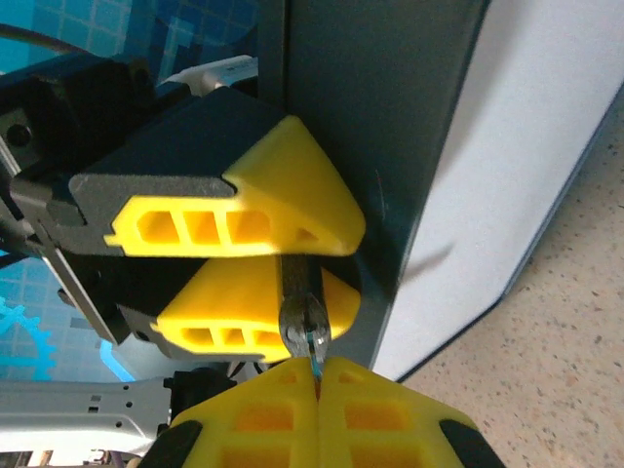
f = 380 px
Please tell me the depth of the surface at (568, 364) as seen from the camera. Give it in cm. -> around 19.0 centimeters
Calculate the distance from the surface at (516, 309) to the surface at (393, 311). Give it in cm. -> around 14.1 centimeters
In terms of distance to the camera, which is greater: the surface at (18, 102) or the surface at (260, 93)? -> the surface at (260, 93)
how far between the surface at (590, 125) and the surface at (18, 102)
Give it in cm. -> around 19.0 centimeters
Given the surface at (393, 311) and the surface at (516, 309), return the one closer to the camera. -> the surface at (393, 311)
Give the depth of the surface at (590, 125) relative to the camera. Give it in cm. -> around 14.6 centimeters
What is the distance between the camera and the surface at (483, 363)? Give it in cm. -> around 23.5 centimeters
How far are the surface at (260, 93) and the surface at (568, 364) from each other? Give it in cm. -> around 19.4 centimeters
